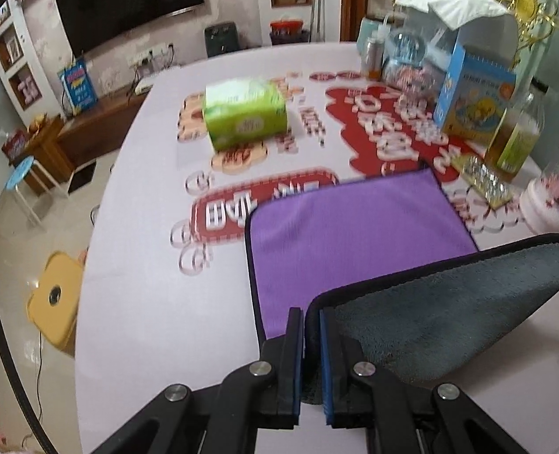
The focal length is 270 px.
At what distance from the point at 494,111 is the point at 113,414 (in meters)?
0.753

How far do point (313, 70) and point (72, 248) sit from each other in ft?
5.390

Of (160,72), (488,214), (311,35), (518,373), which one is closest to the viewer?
(518,373)

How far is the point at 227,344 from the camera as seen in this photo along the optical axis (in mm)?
264

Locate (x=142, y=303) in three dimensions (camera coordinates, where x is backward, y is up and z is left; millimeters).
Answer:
(-300, -91, 173)

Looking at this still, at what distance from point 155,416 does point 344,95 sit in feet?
1.990

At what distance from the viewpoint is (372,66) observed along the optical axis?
0.533 m

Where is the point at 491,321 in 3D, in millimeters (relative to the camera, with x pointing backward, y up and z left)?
(-140, -64, -148)

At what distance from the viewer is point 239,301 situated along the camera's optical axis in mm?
291

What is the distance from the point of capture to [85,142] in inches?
66.43

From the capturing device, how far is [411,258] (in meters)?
0.293

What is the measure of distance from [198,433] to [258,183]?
355mm

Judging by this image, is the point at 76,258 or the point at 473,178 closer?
the point at 473,178

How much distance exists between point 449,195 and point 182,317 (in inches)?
15.76

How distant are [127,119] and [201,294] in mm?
1919

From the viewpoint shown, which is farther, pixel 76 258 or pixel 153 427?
pixel 76 258

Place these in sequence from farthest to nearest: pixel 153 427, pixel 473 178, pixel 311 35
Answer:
pixel 311 35
pixel 473 178
pixel 153 427

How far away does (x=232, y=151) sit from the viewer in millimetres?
443

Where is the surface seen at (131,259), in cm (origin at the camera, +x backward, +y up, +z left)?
(-33.9, -4.1, 20.9)

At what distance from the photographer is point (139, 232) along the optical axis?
0.365 metres

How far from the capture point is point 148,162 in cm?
46.0

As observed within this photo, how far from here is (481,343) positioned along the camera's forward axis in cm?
13.7

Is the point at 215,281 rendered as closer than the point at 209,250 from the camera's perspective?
Yes
